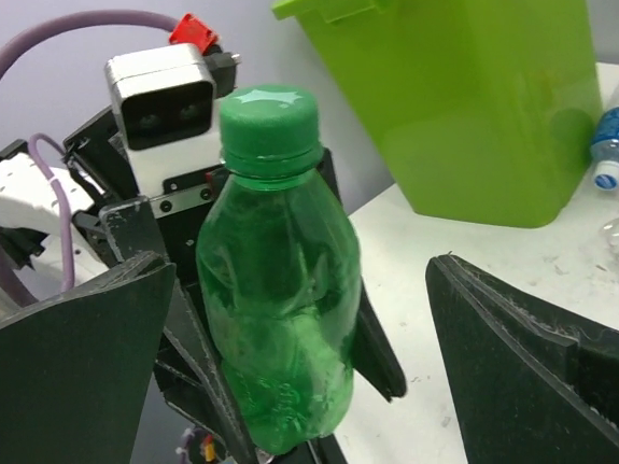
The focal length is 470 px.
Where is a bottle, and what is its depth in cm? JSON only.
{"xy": [278, 243], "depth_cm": 15.1}
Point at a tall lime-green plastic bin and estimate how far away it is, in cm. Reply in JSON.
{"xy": [446, 27], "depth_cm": 45.9}
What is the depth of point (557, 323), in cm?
8.8
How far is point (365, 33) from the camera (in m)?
0.53
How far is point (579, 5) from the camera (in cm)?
55.4
